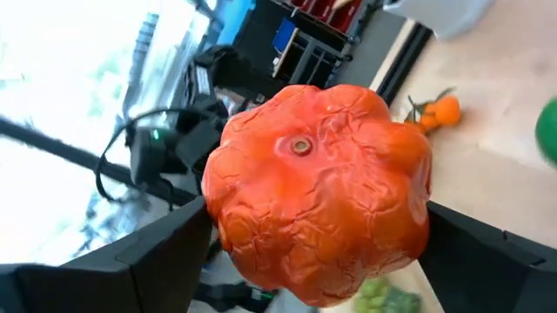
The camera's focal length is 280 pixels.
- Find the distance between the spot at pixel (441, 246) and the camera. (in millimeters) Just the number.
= 83
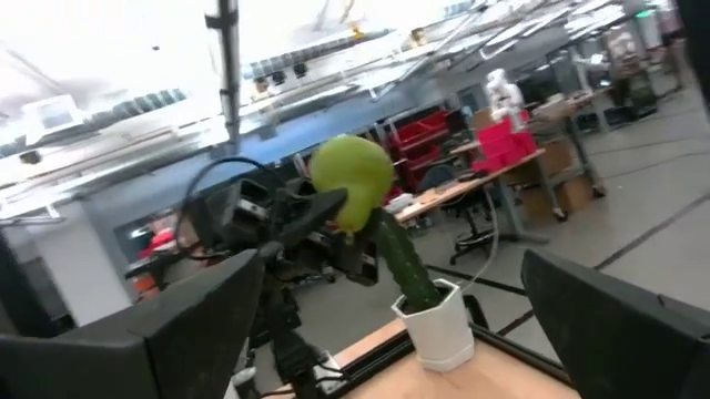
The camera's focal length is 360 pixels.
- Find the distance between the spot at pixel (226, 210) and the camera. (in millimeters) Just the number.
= 322
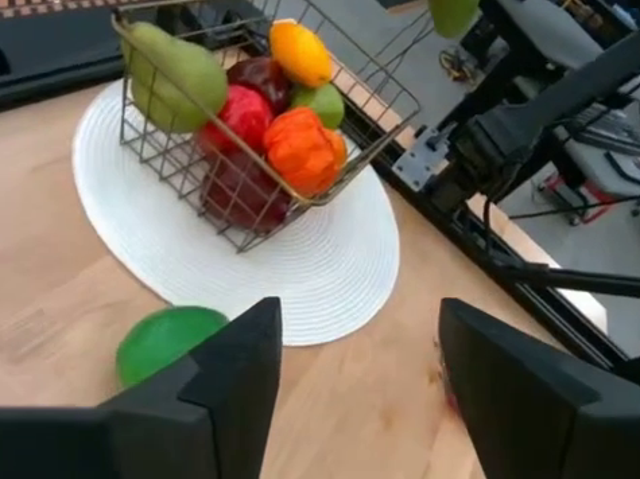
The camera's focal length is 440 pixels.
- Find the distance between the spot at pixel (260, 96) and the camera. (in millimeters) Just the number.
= 438
